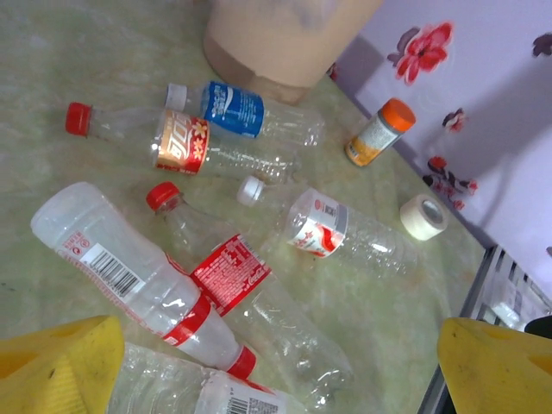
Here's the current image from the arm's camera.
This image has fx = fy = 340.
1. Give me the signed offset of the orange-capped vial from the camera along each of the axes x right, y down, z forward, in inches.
(6.7, -4.9, 19.1)
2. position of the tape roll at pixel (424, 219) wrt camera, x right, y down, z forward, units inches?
(8.8, 0.8, 20.0)
